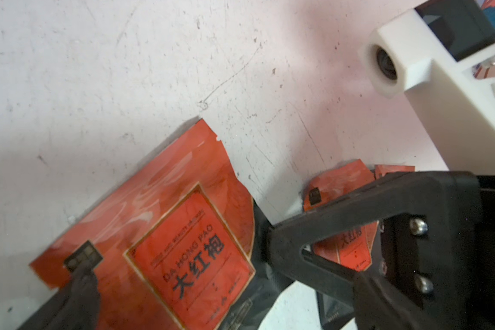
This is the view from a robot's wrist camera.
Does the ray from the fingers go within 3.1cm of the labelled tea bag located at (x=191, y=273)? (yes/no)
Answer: Yes.
